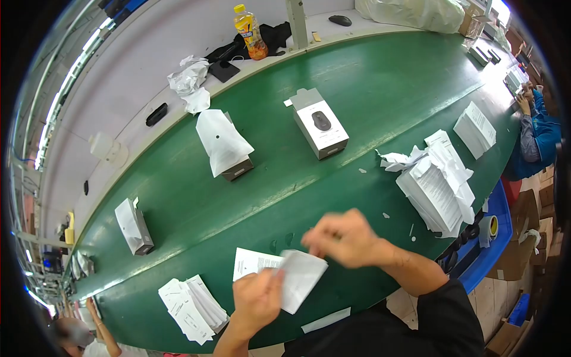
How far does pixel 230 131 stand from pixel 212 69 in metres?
0.41

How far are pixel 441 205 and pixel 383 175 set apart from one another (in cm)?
14.5

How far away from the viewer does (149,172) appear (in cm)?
47.5

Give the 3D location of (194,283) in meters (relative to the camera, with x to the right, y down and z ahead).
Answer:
(-0.231, 0.236, 0.355)

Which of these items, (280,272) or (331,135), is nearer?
(280,272)

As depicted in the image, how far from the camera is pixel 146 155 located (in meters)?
0.50

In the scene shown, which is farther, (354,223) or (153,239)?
(153,239)

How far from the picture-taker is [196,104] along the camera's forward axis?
1.577ft

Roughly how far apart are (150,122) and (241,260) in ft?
1.99

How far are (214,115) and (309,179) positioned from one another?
0.25m

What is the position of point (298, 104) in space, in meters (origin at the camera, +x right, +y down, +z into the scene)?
(0.022, -0.185, 0.385)

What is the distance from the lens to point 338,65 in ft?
1.50

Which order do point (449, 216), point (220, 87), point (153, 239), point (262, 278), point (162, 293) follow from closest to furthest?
point (262, 278)
point (449, 216)
point (162, 293)
point (153, 239)
point (220, 87)

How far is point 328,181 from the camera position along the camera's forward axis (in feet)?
1.24

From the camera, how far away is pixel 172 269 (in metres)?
0.38

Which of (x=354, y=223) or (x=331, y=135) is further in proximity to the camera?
(x=331, y=135)

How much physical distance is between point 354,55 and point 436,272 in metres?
0.64

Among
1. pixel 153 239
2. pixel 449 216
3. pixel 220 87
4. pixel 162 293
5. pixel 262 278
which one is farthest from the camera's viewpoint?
pixel 220 87

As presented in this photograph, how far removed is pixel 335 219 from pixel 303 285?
4.26 inches

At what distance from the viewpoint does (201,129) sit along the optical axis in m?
0.36

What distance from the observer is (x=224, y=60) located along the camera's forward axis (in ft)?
1.73

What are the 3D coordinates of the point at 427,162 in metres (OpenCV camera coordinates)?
(0.252, -0.044, 0.260)

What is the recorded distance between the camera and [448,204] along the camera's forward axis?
0.25 meters
